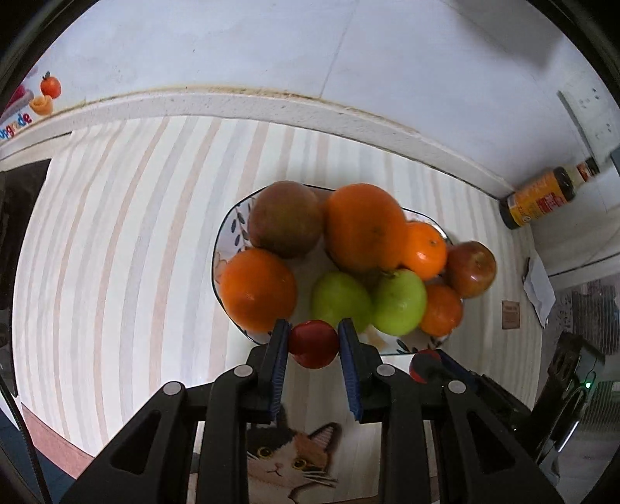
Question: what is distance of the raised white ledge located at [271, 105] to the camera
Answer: 24 centimetres.

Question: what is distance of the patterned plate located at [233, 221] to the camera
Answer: 20 centimetres.

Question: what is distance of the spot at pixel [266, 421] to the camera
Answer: 6 centimetres.

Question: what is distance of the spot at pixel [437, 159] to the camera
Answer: 30 centimetres.

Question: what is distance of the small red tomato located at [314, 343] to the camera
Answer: 11 centimetres.

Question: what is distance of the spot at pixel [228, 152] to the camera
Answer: 24 centimetres.

